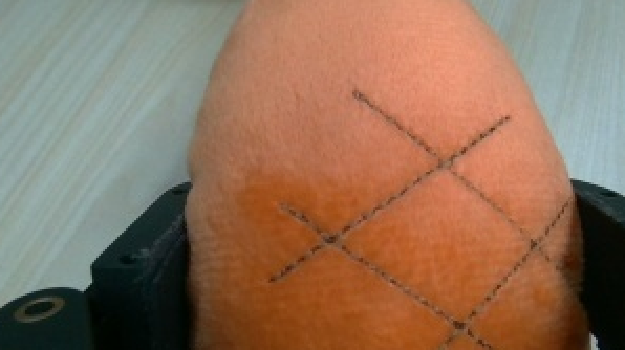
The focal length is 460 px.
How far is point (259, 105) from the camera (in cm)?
7.2
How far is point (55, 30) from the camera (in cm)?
19.7
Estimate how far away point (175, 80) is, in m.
0.191
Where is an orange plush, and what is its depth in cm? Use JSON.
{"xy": [384, 227], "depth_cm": 6.6}
